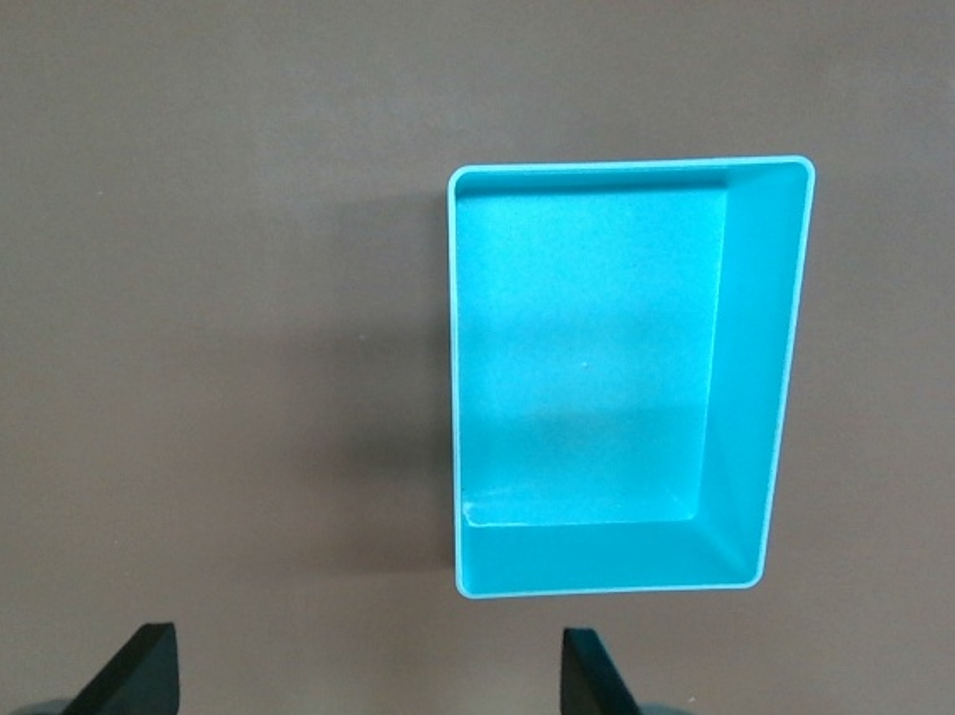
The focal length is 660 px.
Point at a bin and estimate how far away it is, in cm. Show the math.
Location: (770, 388)
Edge pixels: (452, 381), (788, 374)
Size in the image = √((788 - 452)² + (381 - 374)²) = 336 px
Physical size ≈ 25.5 cm
Depth = focal length × physical size / size in the image = 660 × 25.5 / 336 = 50.1 cm
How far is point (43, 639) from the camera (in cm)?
63.6
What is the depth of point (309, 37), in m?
0.488
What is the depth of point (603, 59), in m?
0.493
